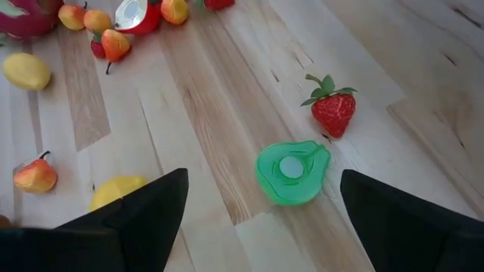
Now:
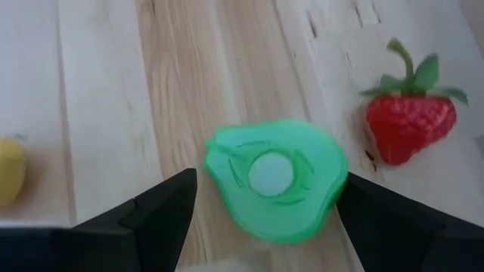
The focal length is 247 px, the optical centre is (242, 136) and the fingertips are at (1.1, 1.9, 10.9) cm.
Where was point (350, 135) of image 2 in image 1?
[312, 129]
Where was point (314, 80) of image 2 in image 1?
[283, 104]
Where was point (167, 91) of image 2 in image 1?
[206, 134]
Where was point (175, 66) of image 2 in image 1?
[207, 120]
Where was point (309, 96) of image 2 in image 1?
[283, 114]
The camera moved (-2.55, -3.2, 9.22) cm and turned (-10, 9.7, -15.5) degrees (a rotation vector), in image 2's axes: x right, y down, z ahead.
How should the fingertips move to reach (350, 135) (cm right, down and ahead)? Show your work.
Same point in image 1: (312, 129)
Lens distortion: small
Corrected for the turn = (312, 129) rotated by (10, -9.7, 15.5) degrees = (275, 100)
Parallax in x = 275 - 350 = -75 px
Pixels from centre = 275 - 242 = 33 px
Depth = (focal length * move right - pixels from centre * move ahead) / parallax = (247 * (-2.55) - 33 * 9.22) / (-75) = (-629.85 - 304.26) / (-75) = -934.11 / (-75) = 12.5 cm
Right of the camera = (x - centre x) * depth / focal length = (350 - 242) * 12.5 / 247 = 5.5 cm
Down from the camera = (y - centre y) * depth / focal length = (135 - 136) * 12.5 / 247 = -0.1 cm
Offset = (right, down, depth) - fingertips = (5.5, -0.1, 12.5) - (1.1, 1.9, 10.9) = (4.4, -2.0, 1.6) cm
Would closing now pinch that exact spot? no
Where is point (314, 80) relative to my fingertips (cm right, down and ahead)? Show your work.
Same point in image 1: (283, 104)
Lens distortion: small
Corrected for the turn = (283, 104) rotated by (10, -9.7, 15.5) degrees = (255, 67)
Parallax in x = 255 - 314 = -59 px
Pixels from centre = 255 - 242 = 13 px
Depth = (focal length * move right - pixels from centre * move ahead) / parallax = (247 * (-2.55) - 13 * 9.22) / (-59) = (-629.85 - 119.86) / (-59) = -749.71 / (-59) = 12.7 cm
Right of the camera = (x - centre x) * depth / focal length = (314 - 242) * 12.7 / 247 = 3.7 cm
Down from the camera = (y - centre y) * depth / focal length = (80 - 136) * 12.7 / 247 = -2.9 cm
Offset = (right, down, depth) - fingertips = (3.7, -2.9, 12.7) - (1.1, 1.9, 10.9) = (2.6, -4.8, 1.8) cm
Would closing now pinch that exact spot? no
